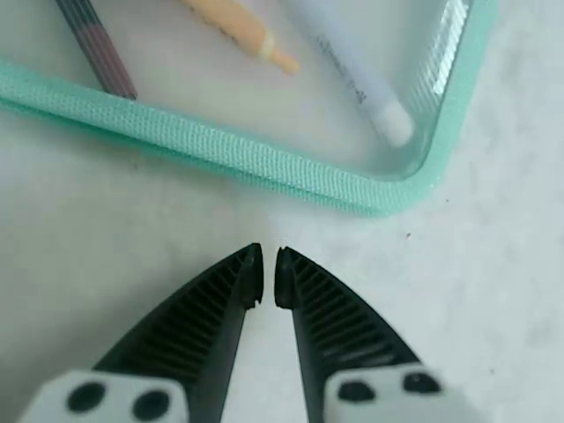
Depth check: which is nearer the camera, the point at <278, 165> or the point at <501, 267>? It looks like the point at <278, 165> is nearer.
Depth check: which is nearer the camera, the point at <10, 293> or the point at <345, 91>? It looks like the point at <10, 293> is nearer.
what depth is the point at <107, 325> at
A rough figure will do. That's 15 cm.
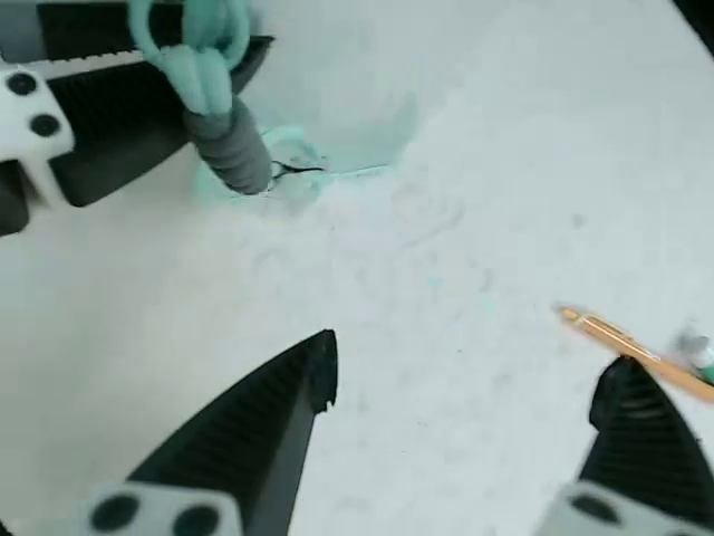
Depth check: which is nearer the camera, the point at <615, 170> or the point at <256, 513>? It looks like the point at <256, 513> is nearer.
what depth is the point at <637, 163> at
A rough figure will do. That's 36 cm.
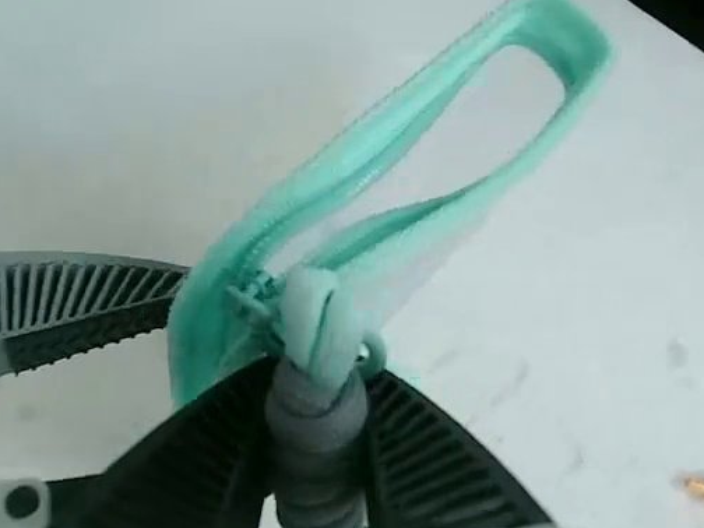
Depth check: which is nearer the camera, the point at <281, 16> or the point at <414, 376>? It looks like the point at <414, 376> is nearer.
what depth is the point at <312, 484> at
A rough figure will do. That's 11 cm.
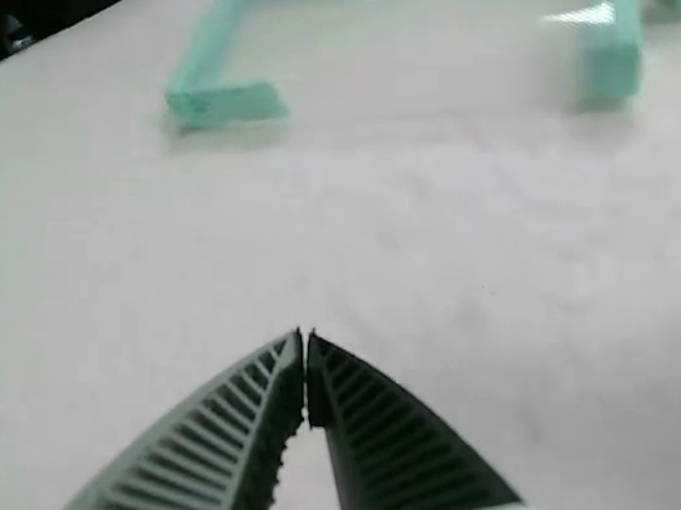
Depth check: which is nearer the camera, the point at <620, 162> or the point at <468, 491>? It looks like the point at <468, 491> is nearer.
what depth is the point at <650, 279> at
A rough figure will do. That's 20 cm.
